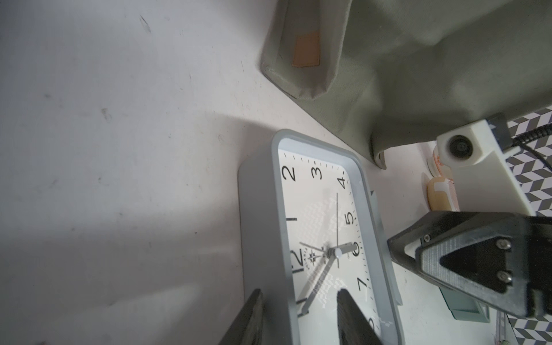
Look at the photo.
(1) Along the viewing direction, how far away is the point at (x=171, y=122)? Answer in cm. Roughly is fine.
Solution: 12 cm
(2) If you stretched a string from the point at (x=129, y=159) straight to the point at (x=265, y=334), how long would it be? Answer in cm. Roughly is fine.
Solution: 11 cm
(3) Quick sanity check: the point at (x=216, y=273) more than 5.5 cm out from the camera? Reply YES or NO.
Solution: YES
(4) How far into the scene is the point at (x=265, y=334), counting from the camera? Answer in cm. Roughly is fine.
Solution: 9 cm
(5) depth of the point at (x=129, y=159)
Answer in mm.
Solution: 98 mm
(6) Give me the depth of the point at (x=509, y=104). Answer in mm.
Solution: 174 mm
